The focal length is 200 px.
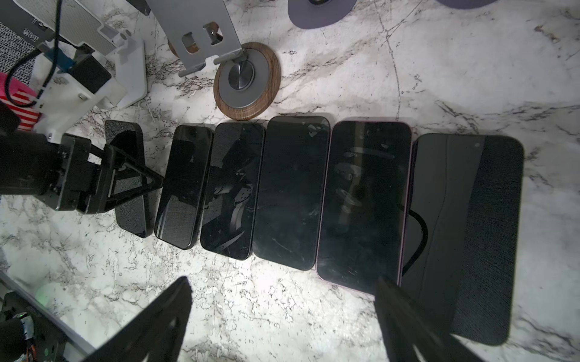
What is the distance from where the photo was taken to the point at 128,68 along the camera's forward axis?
0.33m

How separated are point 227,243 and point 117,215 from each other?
195 millimetres

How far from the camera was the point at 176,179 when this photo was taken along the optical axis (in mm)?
271

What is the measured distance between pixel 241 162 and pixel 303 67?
0.12 m

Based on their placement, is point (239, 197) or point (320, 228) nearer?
point (320, 228)

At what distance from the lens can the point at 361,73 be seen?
20.9cm

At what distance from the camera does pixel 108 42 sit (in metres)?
0.30

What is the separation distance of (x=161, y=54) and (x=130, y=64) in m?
0.06

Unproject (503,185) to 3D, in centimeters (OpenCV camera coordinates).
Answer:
(17.0, 0.9, 15.5)

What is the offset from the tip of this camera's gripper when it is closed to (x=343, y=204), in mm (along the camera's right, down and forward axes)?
(60, -23, 97)

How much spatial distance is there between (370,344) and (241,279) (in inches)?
5.38

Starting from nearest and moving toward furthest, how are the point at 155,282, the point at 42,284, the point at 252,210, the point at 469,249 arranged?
the point at 469,249 < the point at 252,210 < the point at 155,282 < the point at 42,284

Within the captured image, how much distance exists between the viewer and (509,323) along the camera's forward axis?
147 millimetres

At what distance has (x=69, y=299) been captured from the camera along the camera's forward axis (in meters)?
0.33

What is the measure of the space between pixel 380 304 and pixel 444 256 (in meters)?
0.11

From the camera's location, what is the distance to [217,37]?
189mm

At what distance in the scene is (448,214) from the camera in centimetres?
16.4

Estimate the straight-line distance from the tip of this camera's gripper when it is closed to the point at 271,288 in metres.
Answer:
0.14

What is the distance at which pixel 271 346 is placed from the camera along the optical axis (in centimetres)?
20.9

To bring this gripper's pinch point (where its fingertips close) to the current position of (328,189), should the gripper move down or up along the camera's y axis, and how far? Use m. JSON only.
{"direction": "up", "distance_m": 0.036}

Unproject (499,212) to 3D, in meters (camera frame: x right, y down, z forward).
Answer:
(0.166, 0.028, 0.154)

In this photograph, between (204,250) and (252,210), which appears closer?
(252,210)

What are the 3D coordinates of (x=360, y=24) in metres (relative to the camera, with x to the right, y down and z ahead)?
(0.084, -0.147, 0.214)

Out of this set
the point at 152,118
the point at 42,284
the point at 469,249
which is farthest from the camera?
the point at 42,284

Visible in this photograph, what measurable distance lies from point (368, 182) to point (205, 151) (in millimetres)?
194

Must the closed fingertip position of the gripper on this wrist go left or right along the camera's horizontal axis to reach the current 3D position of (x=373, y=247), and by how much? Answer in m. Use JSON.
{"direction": "right", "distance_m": 0.082}

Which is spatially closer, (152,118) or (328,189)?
(328,189)
